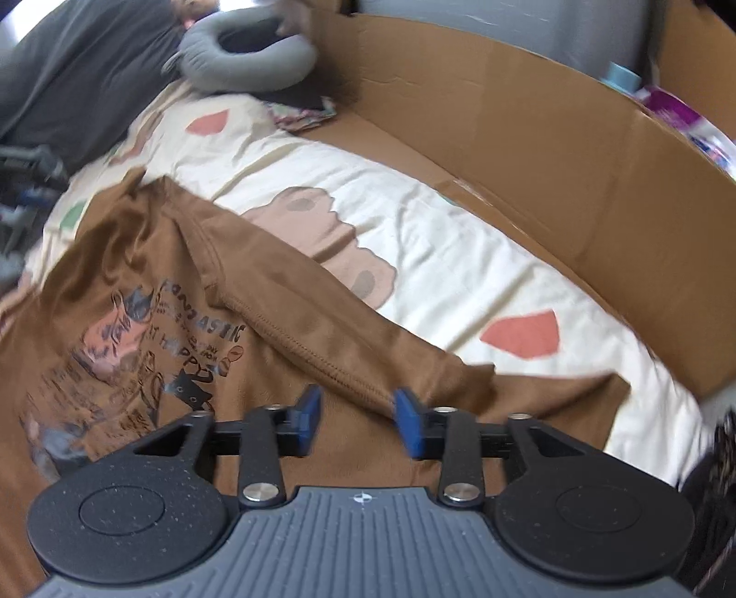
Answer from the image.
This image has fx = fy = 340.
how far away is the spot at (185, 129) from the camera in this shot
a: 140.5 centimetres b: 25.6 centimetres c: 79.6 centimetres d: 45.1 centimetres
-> d
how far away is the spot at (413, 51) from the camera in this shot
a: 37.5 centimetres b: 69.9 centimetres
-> a
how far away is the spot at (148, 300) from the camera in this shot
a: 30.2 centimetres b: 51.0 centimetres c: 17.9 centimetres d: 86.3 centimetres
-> a
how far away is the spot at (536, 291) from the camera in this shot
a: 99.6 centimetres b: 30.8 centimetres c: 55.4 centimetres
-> b
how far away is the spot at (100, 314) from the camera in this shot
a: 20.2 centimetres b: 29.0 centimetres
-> b
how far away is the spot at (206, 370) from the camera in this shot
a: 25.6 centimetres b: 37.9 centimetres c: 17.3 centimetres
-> a
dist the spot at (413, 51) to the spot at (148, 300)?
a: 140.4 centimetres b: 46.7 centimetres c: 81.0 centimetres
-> b
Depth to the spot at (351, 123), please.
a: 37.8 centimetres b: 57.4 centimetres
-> b
